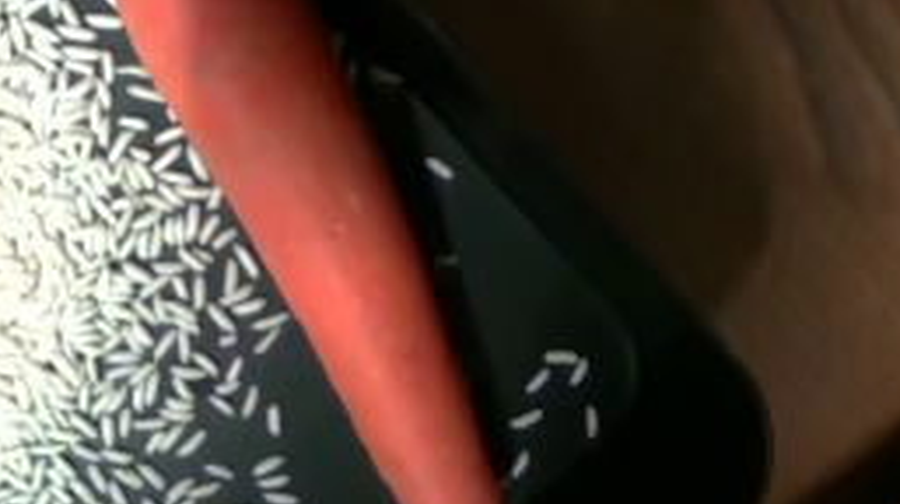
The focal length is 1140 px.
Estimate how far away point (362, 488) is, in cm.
22.5
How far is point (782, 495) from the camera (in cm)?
24.8
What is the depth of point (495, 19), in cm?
22.0
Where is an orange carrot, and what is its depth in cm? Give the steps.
Location: (218, 19)
Endpoints: (269, 258), (390, 188)
Size in the image = sqrt((390 - 269)**2 + (258 - 188)**2) = 140 px
Physical size ~ 2.4 cm
Distance from the camera = focal length * physical size / size in the image = 1140 * 2.4 / 140 = 19.5 cm
